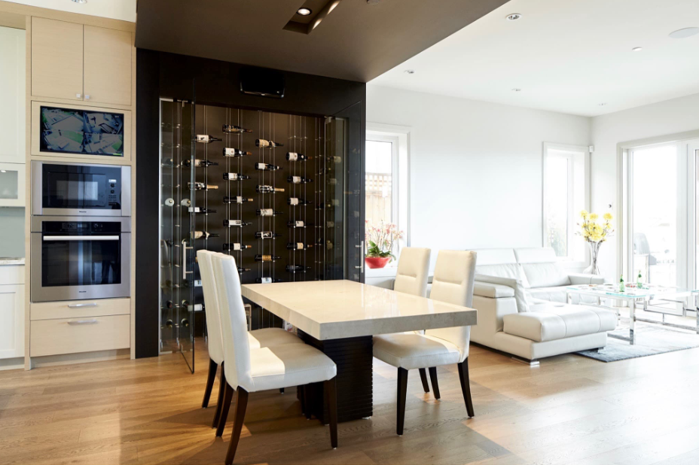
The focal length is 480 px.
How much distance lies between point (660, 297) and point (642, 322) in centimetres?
124

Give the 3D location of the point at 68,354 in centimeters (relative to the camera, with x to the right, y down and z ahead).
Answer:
(-230, 100, 390)

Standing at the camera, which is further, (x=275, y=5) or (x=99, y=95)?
(x=99, y=95)

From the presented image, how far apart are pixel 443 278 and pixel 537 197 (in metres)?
4.52

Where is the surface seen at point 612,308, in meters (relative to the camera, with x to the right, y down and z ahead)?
(2.55, 0.74, 4.61)

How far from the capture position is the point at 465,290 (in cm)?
280

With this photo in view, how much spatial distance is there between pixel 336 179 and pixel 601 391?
2685mm

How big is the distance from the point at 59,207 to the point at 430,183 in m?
4.08

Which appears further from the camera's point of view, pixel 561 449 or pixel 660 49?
pixel 660 49

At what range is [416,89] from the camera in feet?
19.5

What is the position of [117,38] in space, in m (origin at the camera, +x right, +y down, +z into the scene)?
(-1.94, -1.62, 3.97)

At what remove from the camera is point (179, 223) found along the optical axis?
387 centimetres

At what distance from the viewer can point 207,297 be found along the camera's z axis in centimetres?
261

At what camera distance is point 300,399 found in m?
2.93

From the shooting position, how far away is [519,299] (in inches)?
166

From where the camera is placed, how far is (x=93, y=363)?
3.90 metres

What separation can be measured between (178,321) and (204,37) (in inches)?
91.4

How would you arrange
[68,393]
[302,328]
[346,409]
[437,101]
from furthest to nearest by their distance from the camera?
[437,101], [68,393], [346,409], [302,328]

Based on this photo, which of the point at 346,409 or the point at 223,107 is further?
the point at 223,107

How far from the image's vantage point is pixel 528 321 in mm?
3942

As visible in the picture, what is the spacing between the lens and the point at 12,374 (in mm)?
3610

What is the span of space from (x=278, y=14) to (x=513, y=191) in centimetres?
451

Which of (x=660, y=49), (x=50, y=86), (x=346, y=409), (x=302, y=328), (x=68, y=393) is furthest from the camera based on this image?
(x=660, y=49)
